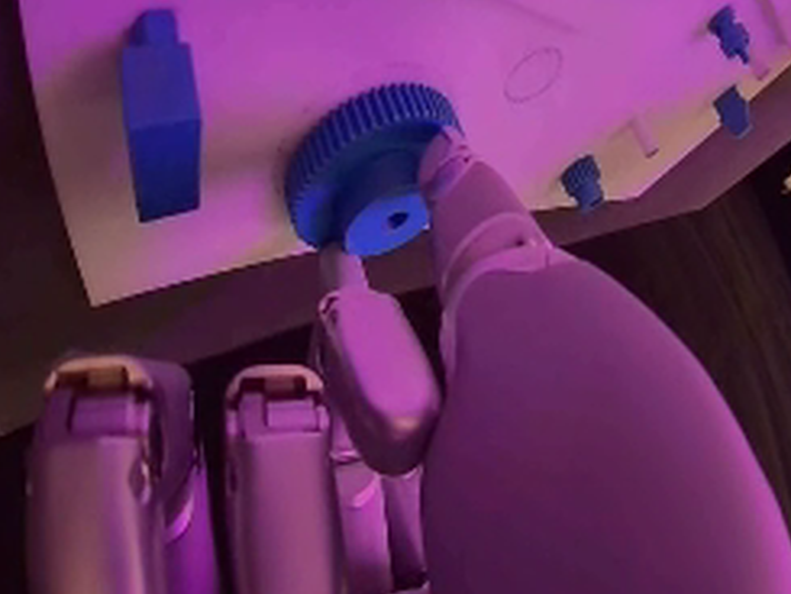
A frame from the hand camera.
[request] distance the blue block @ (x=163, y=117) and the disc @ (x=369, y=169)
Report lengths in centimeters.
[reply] Around 6.7 cm.
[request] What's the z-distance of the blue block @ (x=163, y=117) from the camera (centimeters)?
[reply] Maybe 5.5 cm.
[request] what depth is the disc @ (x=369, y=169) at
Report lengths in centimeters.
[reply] Roughly 11.8 cm from the viewpoint.
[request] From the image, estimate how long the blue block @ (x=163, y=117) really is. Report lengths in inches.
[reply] 1.2 in.
